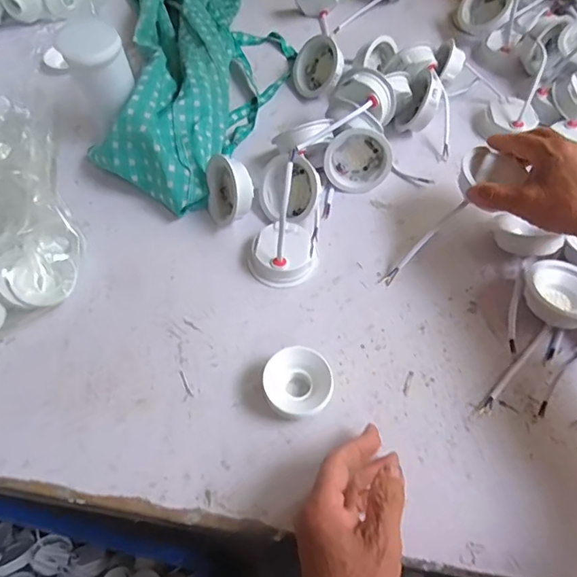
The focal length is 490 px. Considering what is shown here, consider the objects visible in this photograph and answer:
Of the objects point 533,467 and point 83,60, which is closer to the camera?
point 533,467

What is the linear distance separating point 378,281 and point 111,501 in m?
0.311

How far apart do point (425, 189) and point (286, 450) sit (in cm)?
33.0

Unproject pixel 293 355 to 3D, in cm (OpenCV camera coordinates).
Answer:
(0.4, 5.7, 41.4)

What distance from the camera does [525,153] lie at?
0.429m

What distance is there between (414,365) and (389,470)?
130 mm

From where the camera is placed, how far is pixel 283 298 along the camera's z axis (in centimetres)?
47.9

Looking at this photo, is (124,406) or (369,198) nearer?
(124,406)

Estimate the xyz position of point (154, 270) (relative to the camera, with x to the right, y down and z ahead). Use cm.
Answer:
(-13.7, -1.8, 49.6)

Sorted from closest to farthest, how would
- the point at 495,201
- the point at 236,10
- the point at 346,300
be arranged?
the point at 495,201, the point at 346,300, the point at 236,10

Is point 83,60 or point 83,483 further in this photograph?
point 83,60

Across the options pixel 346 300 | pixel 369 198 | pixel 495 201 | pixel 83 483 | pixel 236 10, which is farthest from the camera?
pixel 236 10

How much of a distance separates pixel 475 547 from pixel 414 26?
27.06 inches

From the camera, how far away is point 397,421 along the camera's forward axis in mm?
417

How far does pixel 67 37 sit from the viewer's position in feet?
1.611

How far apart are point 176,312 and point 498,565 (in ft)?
1.115

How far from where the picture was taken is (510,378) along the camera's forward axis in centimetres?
43.5

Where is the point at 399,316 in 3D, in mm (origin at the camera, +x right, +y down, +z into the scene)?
(107, 27, 470)

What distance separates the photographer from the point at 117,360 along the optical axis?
17.56 inches

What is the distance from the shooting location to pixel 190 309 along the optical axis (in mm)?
474

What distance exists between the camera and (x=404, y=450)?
40.5cm

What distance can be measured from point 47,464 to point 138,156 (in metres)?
0.310

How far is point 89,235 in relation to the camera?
0.513 meters
